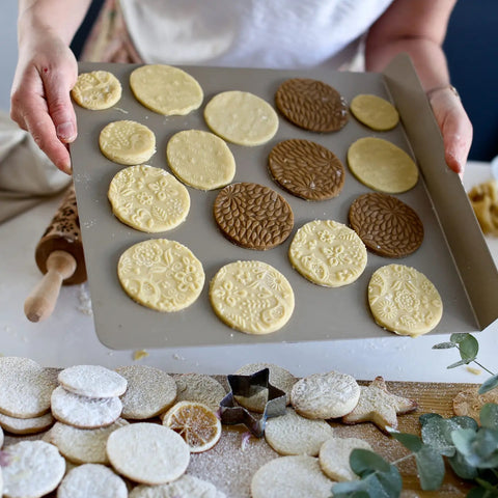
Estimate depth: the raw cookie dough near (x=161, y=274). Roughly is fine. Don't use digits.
Eight hundred eighty-five millimetres.

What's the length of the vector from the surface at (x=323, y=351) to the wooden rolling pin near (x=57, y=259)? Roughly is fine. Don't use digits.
Two hundred seventy-six millimetres.

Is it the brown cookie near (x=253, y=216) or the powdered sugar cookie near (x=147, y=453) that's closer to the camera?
The powdered sugar cookie.

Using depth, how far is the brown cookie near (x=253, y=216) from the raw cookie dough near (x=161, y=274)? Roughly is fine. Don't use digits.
One hundred twelve millimetres.

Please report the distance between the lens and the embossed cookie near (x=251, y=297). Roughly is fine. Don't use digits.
Eight hundred ninety-two millimetres.

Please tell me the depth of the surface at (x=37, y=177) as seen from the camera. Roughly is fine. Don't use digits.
One thousand seventy-nine millimetres.

